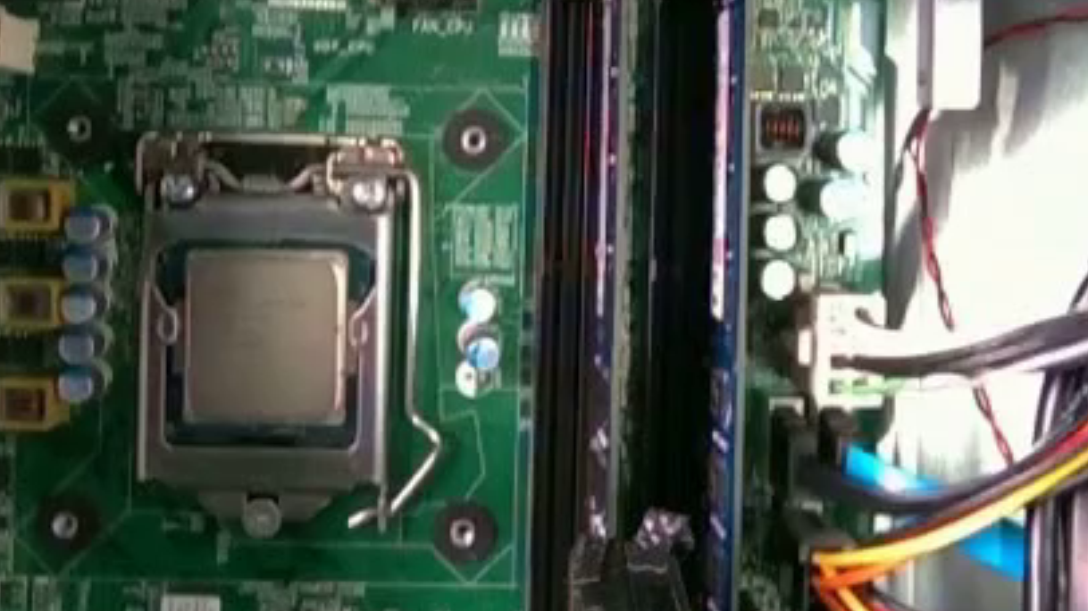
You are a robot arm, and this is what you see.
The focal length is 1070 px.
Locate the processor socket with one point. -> (266, 365)
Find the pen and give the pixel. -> I don't see a pen.
